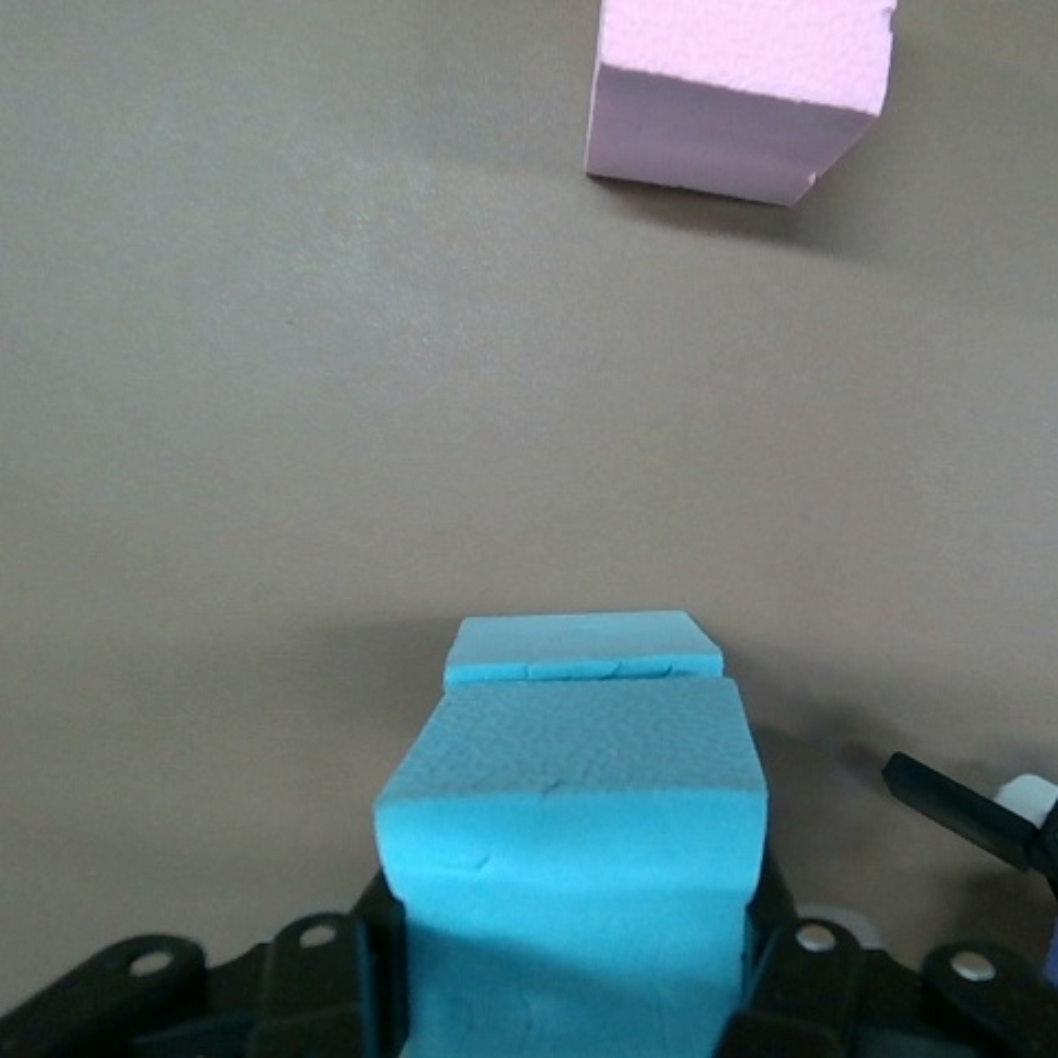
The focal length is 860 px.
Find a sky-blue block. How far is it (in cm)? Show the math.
Location: (574, 827)
Endpoints: (384, 868), (759, 868)
Size in pixels = 759 - 384 = 375 px
Actual size ≈ 5.3 cm
Distance from the camera = focal length * actual size / size in pixels = 860 * 5.3 / 375 = 12.2 cm
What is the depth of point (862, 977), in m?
0.11
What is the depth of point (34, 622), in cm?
22.1
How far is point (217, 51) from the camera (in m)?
0.21
